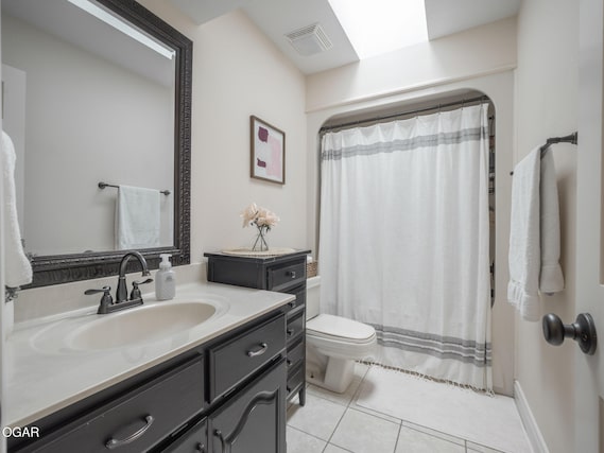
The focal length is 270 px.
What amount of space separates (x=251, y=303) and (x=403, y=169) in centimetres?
166

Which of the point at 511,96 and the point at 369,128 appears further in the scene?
the point at 369,128

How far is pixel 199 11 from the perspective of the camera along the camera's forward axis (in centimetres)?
136

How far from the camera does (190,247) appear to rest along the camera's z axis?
139 cm

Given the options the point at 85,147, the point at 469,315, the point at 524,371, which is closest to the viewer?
the point at 85,147

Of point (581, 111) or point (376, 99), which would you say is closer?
point (581, 111)

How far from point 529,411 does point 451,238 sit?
105 cm

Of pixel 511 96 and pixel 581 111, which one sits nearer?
pixel 581 111

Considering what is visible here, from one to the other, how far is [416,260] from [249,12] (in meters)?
2.09

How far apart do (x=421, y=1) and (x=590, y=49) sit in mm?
1851

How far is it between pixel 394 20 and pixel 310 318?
2.32m

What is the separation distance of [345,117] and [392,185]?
81 cm

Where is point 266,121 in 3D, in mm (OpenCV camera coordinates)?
(-261, -780, 1992)

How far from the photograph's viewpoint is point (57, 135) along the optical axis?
936 millimetres

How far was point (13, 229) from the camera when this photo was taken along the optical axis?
659 mm

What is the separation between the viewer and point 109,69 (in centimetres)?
107

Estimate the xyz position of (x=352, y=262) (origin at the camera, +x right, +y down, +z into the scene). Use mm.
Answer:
(436, 311, 2301)

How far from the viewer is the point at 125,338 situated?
956 mm

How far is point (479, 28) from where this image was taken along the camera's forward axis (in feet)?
6.04

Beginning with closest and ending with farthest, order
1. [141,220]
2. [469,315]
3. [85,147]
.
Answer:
[85,147], [141,220], [469,315]

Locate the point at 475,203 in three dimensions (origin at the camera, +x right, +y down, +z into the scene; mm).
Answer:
(1217, -163, 1899)

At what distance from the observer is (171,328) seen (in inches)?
41.6

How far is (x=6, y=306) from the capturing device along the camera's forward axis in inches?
27.5
